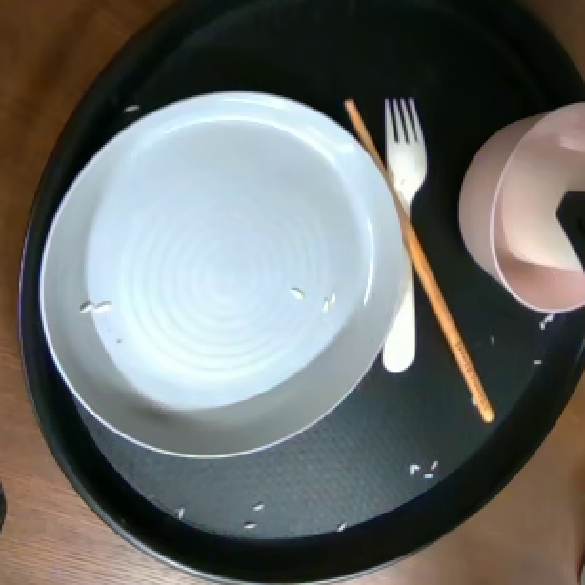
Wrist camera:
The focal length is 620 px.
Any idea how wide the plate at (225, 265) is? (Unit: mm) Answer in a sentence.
It's about 187 mm across.
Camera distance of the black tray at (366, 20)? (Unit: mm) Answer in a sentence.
Its depth is about 324 mm.
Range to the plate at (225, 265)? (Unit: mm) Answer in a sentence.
I'd estimate 324 mm.
